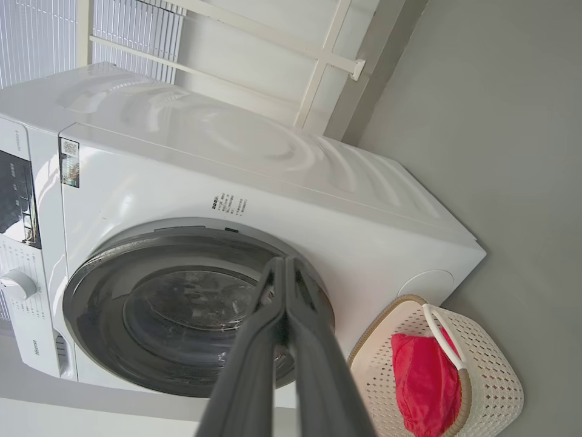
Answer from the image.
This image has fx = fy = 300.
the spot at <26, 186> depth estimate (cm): 40.7
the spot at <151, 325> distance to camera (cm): 59.1
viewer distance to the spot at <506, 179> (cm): 62.2
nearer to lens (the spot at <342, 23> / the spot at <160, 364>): spot at <160, 364>
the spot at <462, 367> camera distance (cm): 40.7
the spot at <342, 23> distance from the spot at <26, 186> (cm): 126.6
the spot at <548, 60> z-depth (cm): 60.2
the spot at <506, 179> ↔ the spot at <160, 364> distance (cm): 82.4
